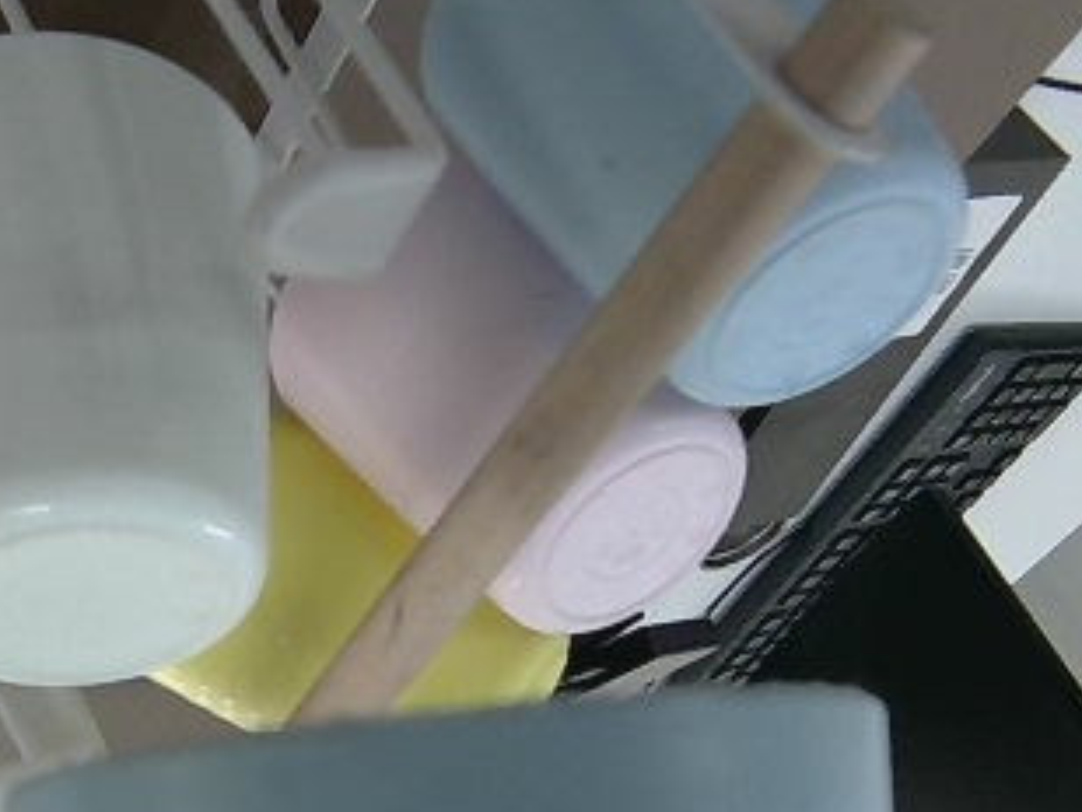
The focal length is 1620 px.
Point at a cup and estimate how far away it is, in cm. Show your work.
Pixel: (33, 194)
Endpoints: (29, 38), (69, 684)
Size in pixels = √((69 - 29)² + (684 - 38)²) = 647 px
Actual size ≈ 10.0 cm
Distance from the camera = focal length × actual size / size in pixels = 1620 × 10.0 / 647 = 25.0 cm
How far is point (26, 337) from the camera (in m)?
0.223
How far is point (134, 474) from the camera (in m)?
0.223
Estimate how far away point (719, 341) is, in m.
0.266
